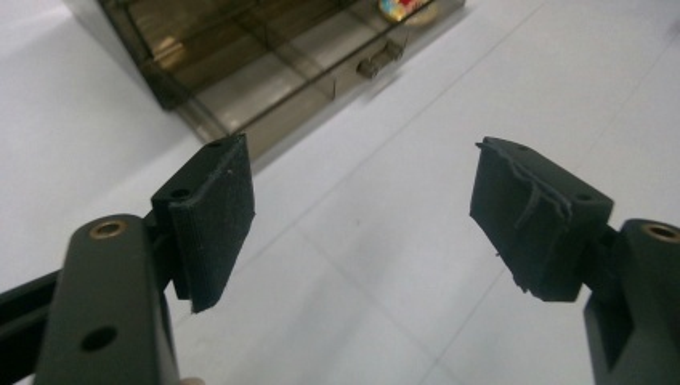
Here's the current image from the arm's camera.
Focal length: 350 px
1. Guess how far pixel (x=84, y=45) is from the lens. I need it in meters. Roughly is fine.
0.24 m
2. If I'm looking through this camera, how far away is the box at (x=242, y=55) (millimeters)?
229 mm
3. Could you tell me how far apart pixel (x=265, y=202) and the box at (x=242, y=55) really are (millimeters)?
108 mm
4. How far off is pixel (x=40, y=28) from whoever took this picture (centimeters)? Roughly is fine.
25 cm
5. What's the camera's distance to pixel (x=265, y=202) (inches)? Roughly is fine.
7 in
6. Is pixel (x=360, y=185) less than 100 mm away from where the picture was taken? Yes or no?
no
